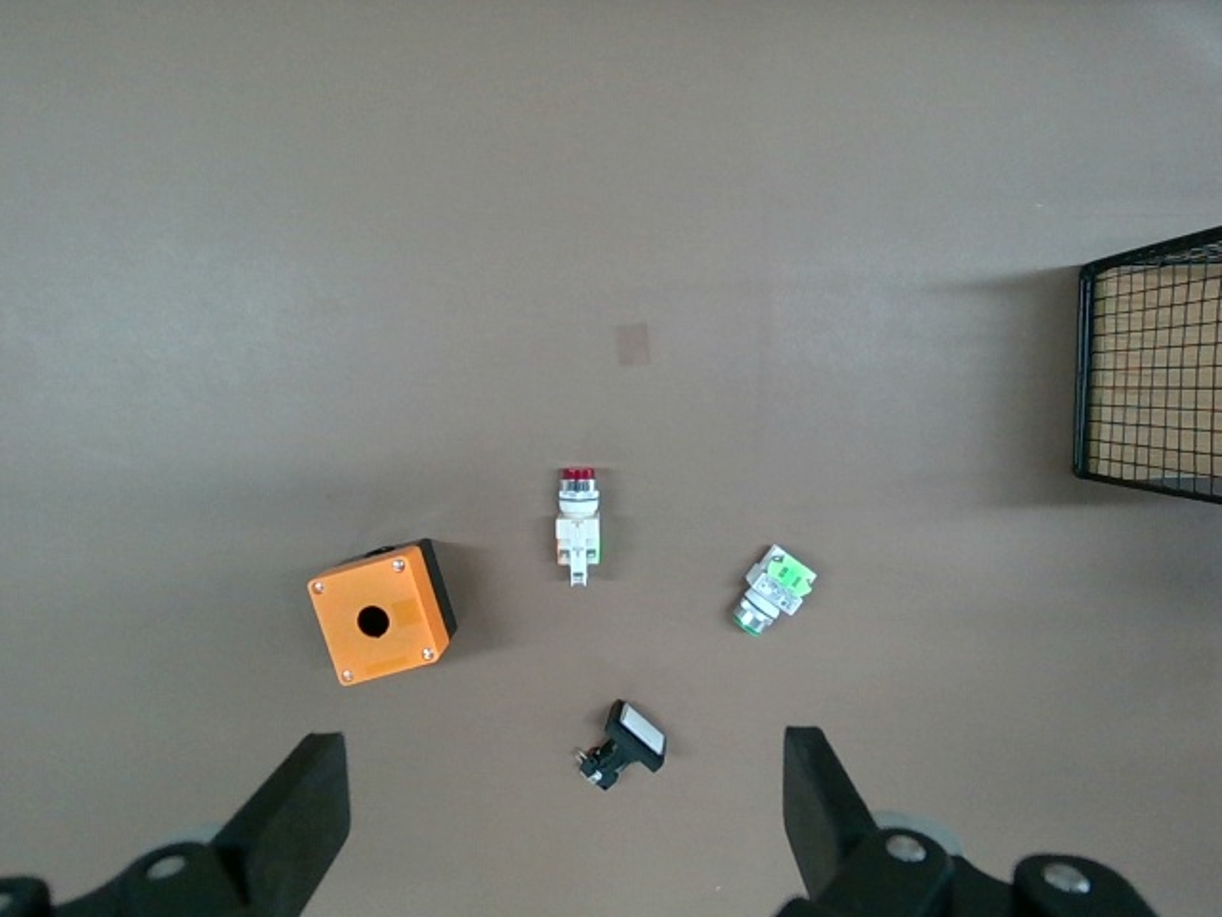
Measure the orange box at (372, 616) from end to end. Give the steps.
Physical size: about 8.6 cm
Opposite edges: (323, 632), (445, 594)
Size in the image = sqrt((445 - 323)^2 + (632 - 594)^2) = 128 px
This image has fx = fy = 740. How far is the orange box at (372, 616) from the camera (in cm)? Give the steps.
Distance = focal length * physical size / size in the image = 740 * 8.6 / 128 = 49.7 cm
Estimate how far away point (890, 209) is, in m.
0.532
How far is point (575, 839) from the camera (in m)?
0.585
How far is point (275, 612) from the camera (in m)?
0.564
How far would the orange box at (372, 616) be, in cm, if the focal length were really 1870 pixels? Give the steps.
Distance = focal length * physical size / size in the image = 1870 * 8.6 / 128 = 125.6 cm
